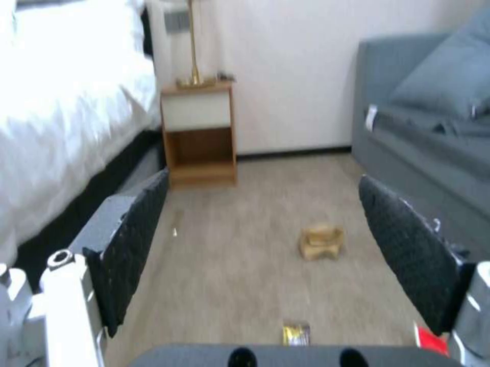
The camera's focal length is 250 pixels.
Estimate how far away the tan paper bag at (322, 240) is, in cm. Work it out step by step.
Real size ≈ 17.4 cm
Edges: (298, 242), (343, 239)
Size in pixels = sqrt((343 - 298)^2 + (242 - 239)^2) = 45 px
Depth = focal length * real size / size in pixels = 250 * 17.4 / 45 = 96.7 cm
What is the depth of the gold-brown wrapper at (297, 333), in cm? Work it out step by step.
Real size ≈ 7.7 cm
Edges: (282, 333), (310, 333)
Size in pixels = 310 - 282 = 28 px
Depth = focal length * real size / size in pixels = 250 * 7.7 / 28 = 68.8 cm
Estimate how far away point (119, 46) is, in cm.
126.5
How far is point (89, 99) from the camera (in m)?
0.765
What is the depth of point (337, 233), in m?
0.973
